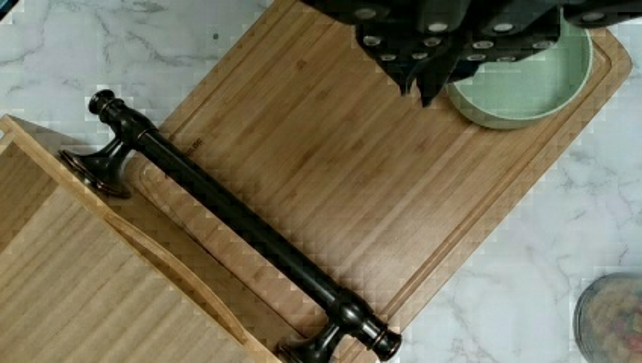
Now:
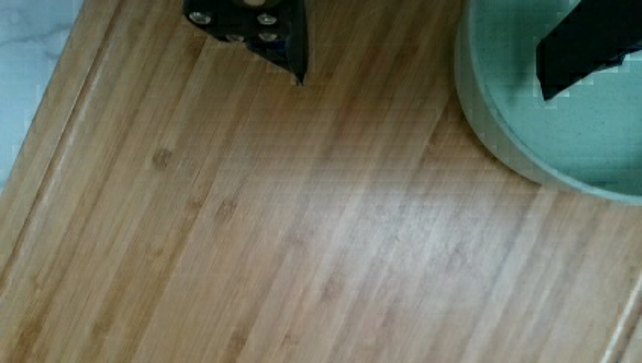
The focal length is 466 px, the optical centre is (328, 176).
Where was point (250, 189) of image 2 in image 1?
[336, 89]
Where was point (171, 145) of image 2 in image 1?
[307, 59]
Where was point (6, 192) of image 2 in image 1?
[224, 58]
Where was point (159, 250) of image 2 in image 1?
[285, 104]
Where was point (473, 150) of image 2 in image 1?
[443, 101]
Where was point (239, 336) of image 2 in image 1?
[309, 153]
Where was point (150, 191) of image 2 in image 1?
[290, 77]
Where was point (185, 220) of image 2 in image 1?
[302, 94]
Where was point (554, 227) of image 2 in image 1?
[470, 145]
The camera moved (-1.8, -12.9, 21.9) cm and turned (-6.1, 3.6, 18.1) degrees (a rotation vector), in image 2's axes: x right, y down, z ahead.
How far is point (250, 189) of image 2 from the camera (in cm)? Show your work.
Same point in image 1: (336, 89)
Lens distortion: small
Without the rotation = (336, 89) rotated by (6.1, -3.6, -18.1) degrees = (271, 43)
Shift in y = 43 - 189 = -146 px
Pixels from centre = 43 - 176 = -133 px
Depth = (focal length * move down - pixels from centre * move ahead) / shift = (466 * (-12.9) - (-133) * 21.9) / (-146) = (-6011.4 - (-2912.7)) / (-146) = -3098.7 / (-146) = 21.2 cm
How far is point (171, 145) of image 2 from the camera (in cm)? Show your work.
Same point in image 1: (307, 59)
Lens distortion: small
Without the rotation = (307, 59) rotated by (6.1, -3.6, -18.1) degrees = (232, 22)
Shift in y = 22 - 145 = -123 px
Pixels from centre = 22 - 176 = -154 px
Depth = (focal length * move down - pixels from centre * move ahead) / shift = (466 * (-12.9) - (-154) * 21.9) / (-123) = (-6011.4 - (-3372.6)) / (-123) = -2638.8 / (-123) = 21.5 cm
